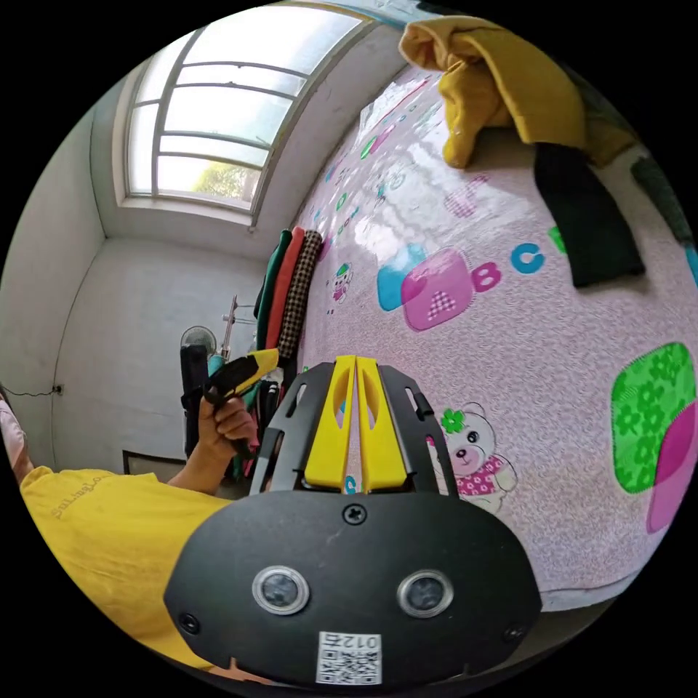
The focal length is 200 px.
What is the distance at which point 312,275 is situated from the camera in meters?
0.864

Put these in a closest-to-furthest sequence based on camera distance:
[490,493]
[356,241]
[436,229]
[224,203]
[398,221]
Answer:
1. [490,493]
2. [436,229]
3. [398,221]
4. [356,241]
5. [224,203]

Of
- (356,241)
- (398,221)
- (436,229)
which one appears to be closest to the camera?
(436,229)

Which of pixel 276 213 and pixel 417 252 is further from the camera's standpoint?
pixel 276 213

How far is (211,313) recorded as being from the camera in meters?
2.011

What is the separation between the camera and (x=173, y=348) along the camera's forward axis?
5.584ft

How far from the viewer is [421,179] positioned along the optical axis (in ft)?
1.137

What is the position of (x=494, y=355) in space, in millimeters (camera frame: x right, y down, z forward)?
(167, 1, 203)

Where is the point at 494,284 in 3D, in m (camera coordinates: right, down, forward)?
(0.182, -0.089, 0.212)

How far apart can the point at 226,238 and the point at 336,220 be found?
2.101 m

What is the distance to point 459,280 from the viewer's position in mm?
257

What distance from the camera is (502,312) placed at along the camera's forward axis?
7.81 inches

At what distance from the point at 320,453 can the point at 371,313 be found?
0.395m

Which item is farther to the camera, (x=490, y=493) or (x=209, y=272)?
(x=209, y=272)

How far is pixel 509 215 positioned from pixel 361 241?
1.363 feet

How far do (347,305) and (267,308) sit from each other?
46.8 cm

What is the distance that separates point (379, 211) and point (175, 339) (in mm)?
2346

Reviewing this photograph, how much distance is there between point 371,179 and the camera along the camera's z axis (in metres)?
0.552

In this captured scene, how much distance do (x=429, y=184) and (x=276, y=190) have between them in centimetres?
195.9

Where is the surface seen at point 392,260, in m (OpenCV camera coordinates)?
(0.091, -0.199, 0.399)

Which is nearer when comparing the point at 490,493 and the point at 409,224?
the point at 490,493

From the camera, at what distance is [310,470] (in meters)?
0.061

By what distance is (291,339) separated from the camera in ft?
2.783
